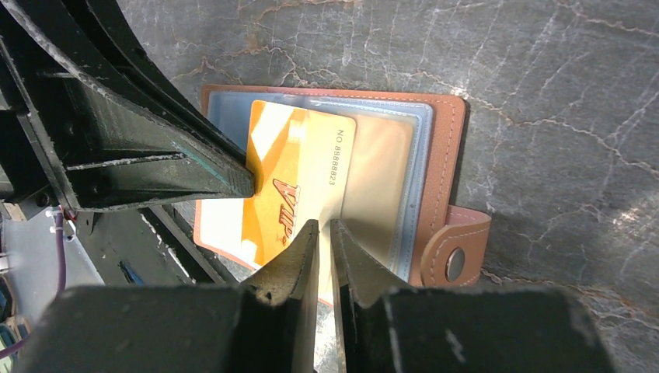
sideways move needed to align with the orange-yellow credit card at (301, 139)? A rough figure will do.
Left by 1 cm.
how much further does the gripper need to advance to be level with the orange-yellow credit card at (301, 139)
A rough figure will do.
3 cm.
